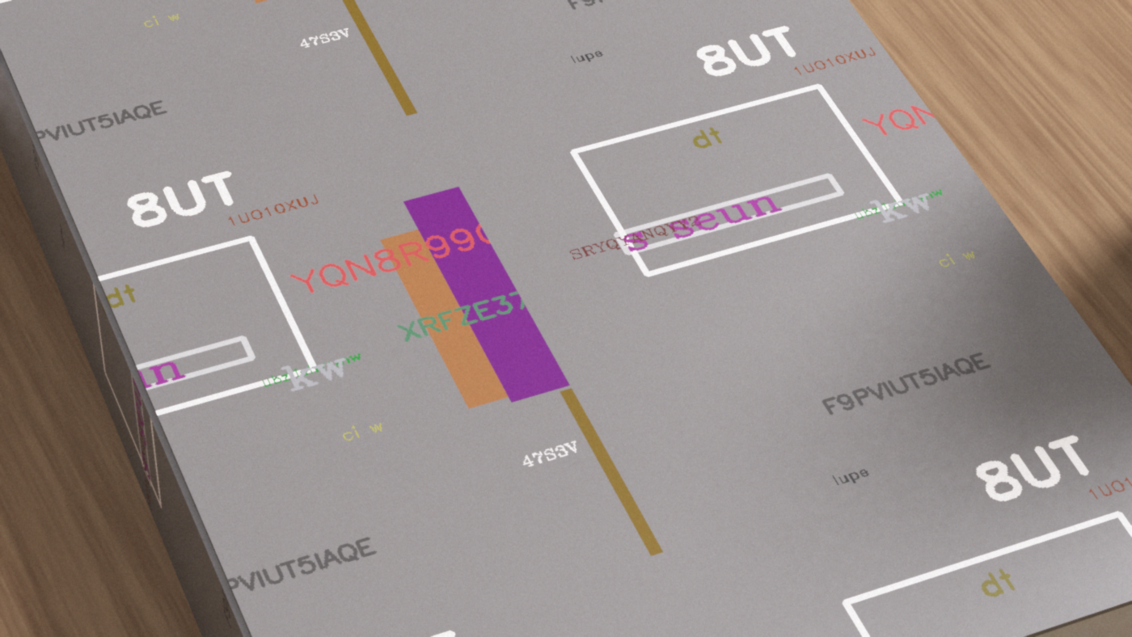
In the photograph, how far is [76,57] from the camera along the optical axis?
52.5 cm

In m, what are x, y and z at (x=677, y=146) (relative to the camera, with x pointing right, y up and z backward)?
(0.020, 0.030, -0.513)

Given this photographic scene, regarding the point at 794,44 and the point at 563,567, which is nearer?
the point at 563,567

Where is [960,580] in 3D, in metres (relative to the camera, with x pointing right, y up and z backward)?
(0.060, -0.040, -0.448)

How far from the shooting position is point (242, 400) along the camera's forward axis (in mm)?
469

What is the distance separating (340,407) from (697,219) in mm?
73

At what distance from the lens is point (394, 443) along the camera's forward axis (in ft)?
1.523

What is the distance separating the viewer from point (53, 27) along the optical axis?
53.0 centimetres

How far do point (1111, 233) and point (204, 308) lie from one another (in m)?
0.175

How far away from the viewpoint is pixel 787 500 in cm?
45.8

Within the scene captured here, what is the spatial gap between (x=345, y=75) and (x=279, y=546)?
0.108 meters

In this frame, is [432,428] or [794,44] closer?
[432,428]

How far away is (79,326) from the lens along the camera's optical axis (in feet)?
1.701

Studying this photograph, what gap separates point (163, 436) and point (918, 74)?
18.7cm

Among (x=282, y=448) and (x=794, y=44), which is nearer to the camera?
(x=282, y=448)

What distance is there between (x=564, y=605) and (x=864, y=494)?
0.171ft

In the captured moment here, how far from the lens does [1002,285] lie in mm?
492

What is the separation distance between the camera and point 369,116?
0.516m

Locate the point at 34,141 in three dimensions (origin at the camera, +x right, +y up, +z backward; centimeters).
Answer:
(-9.3, 3.1, -51.1)

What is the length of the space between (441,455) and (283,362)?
0.033m

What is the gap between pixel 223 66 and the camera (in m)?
0.524
